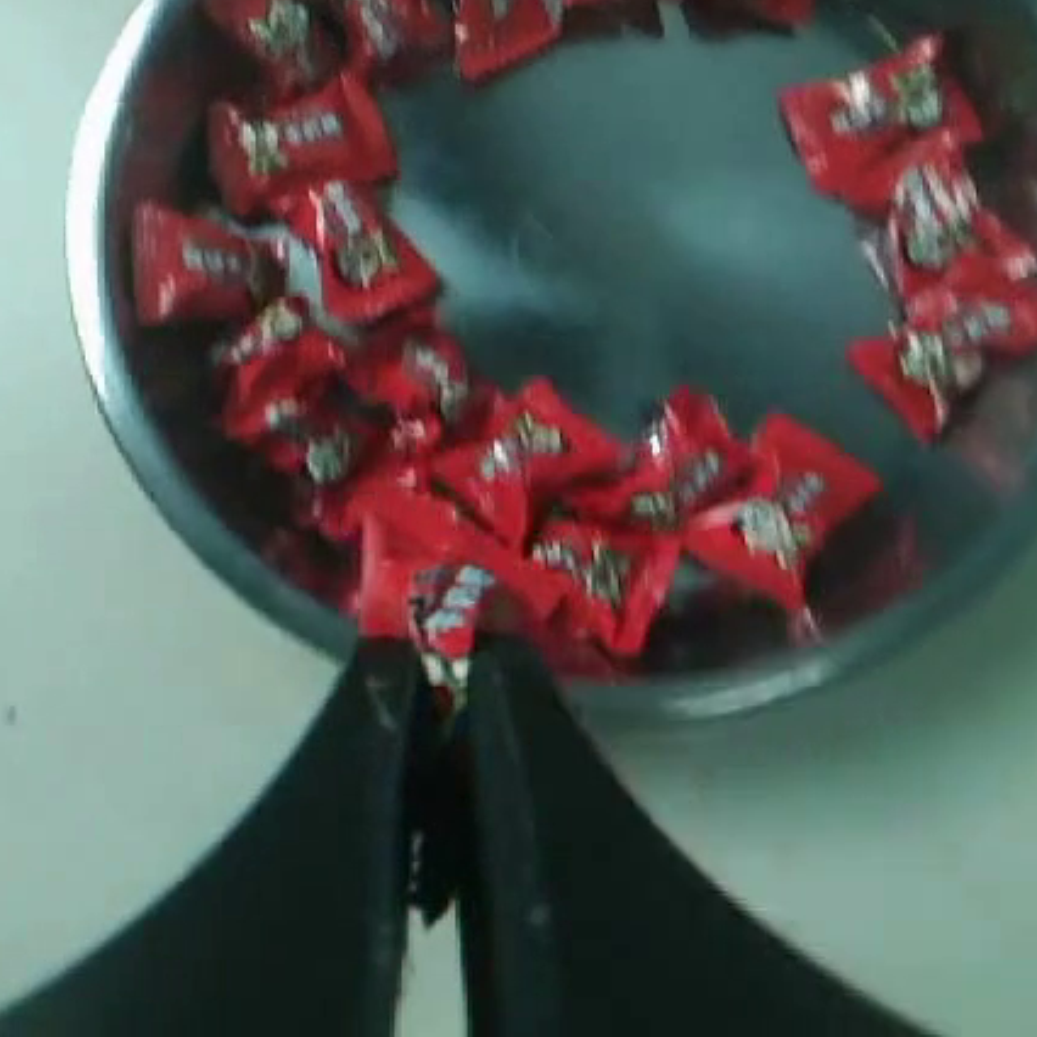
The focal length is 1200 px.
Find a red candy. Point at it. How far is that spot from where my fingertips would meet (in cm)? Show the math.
Where the fingertips would meet: pixel (447, 718), depth ≈ 12.0 cm
Red candy: pixel (327, 135), depth ≈ 29.5 cm
Ahead = object depth - fingertip depth = 29.5 - 12.0 = 17.5 cm
Right of the fingertips ≈ -3.0 cm
Down from the fingertips ≈ -9.7 cm
Straight-line distance = sqrt(ahead^2 + right^2 + down^2) = sqrt(17.5^2 + (-3.0)^2 + (-9.7)^2) = 20.2 cm
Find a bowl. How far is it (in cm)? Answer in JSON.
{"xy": [614, 210], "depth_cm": 29.9}
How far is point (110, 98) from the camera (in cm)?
27.2
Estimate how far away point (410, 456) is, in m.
0.27
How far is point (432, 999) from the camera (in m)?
0.26
